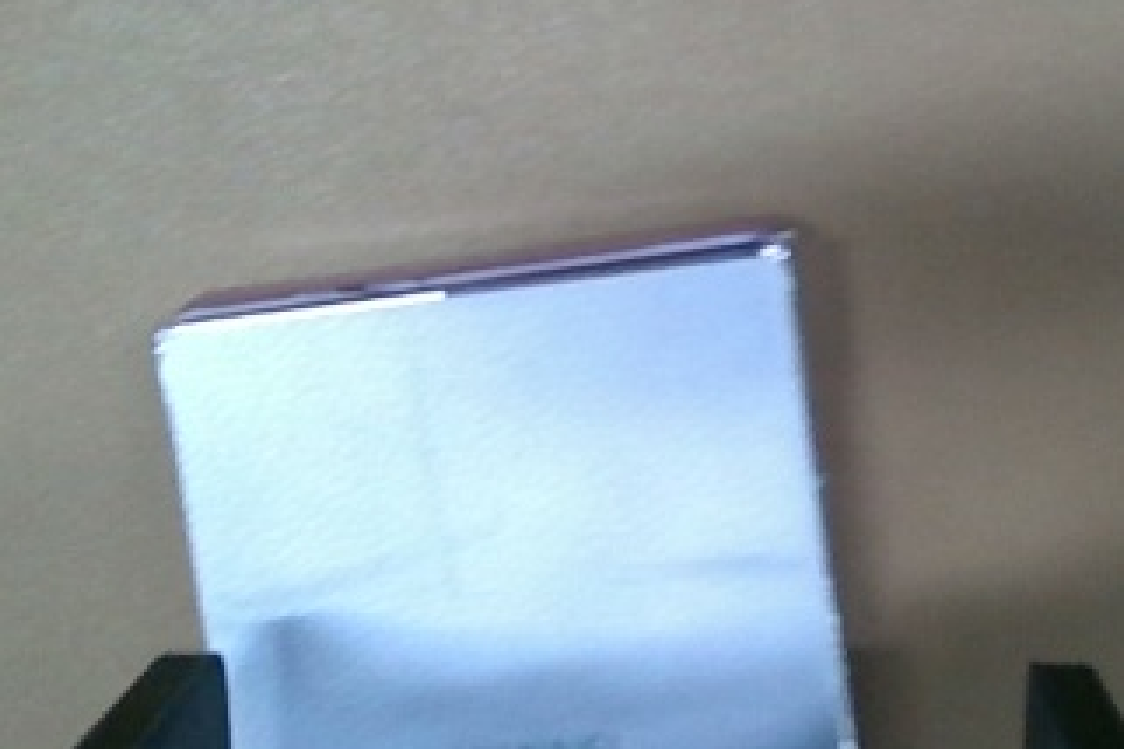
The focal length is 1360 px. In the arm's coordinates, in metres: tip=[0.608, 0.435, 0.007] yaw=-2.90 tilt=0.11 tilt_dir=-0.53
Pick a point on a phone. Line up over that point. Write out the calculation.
Phone: pixel (512, 621)
Going straight down, the gripper lands at: (641, 697)
Gap right in the image ≈ -0.014 m
Gap up in the image ≈ 0.012 m
Image right, in the arm's axes = (cos(yaw), sin(yaw)) = (cos(-2.90), sin(-2.90)) = (-0.971, -0.239)
Image up, in the arm's axes = (-sin(yaw), cos(yaw)) = (0.239, -0.971)
Move = gap right * image right + gap up * image up = -0.014 * (-0.971, -0.239) + 0.012 * (0.239, -0.971) = (0.016, -0.008) m
Target = tip + move = (0.608, 0.435) + (0.016, -0.008) = (0.624, 0.427) m
Distance to move = sqrt(0.016^2 + (-0.008)^2) = 0.018 m
Lined up before the move (within 0.02 m)? 0.018 < 0.02, so yes
